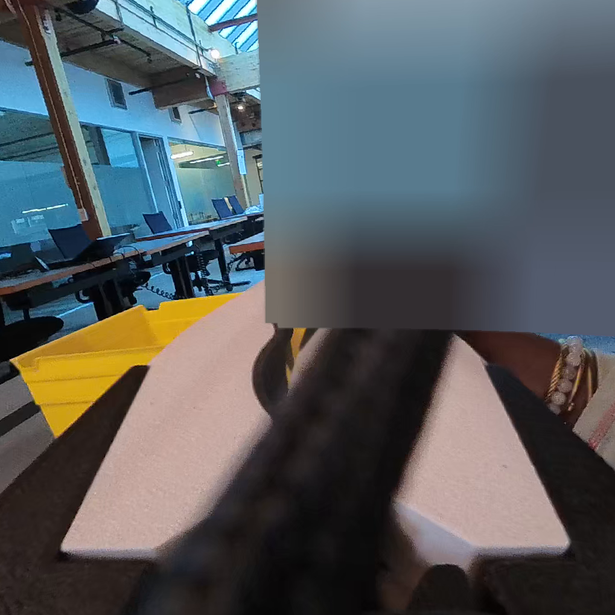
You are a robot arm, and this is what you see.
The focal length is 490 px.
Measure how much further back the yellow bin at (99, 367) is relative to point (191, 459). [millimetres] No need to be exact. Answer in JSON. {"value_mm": 377}
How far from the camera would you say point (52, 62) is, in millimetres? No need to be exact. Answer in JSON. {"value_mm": 4453}
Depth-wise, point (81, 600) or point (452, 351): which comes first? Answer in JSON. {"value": "point (81, 600)"}
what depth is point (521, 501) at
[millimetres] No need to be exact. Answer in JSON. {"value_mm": 67}
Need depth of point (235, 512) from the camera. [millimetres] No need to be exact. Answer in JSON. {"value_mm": 67}
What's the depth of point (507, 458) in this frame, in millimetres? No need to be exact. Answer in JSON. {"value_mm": 73}
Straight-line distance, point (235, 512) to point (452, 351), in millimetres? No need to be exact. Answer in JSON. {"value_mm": 53}
